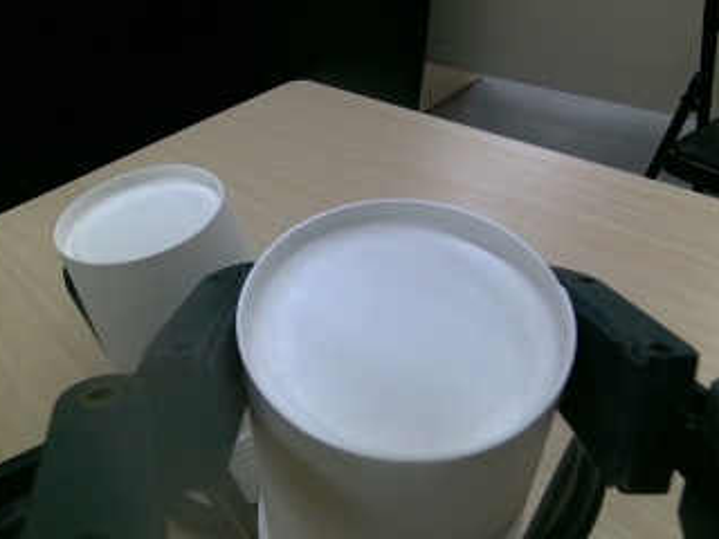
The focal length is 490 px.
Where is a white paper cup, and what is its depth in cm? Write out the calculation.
Pixel: (149, 232)
Endpoints: (80, 296), (235, 219)
Apparent size = √((235 − 80)² + (296 − 219)²) = 173 px
True size ≈ 5.2 cm
Depth = focal length × true size / apparent size = 490 × 5.2 / 173 = 14.7 cm
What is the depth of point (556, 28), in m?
1.446
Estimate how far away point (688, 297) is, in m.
0.305
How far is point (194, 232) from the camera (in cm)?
14.5
